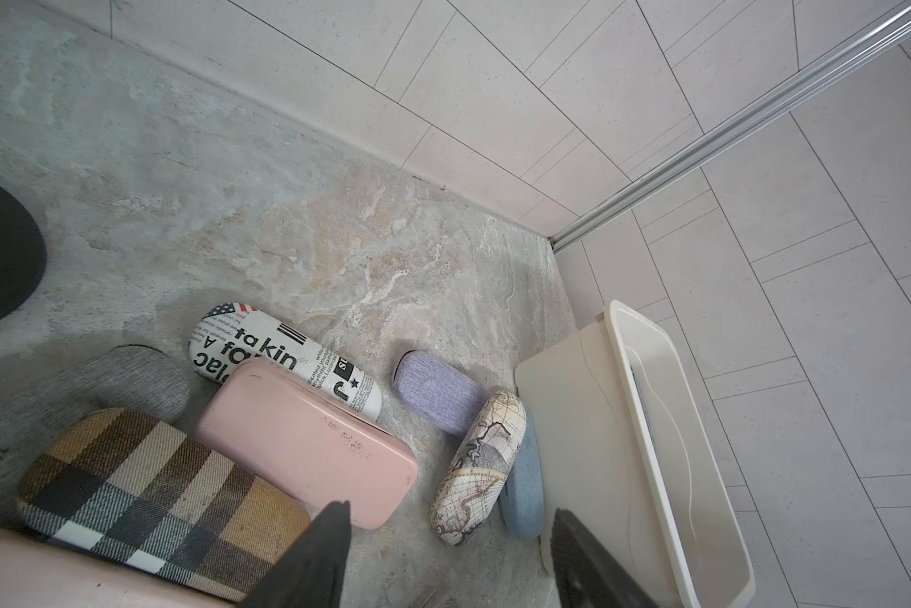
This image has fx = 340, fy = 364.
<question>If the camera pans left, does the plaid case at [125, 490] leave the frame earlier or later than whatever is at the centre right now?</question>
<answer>later</answer>
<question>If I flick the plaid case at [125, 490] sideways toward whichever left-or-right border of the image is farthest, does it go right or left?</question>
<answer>right</answer>
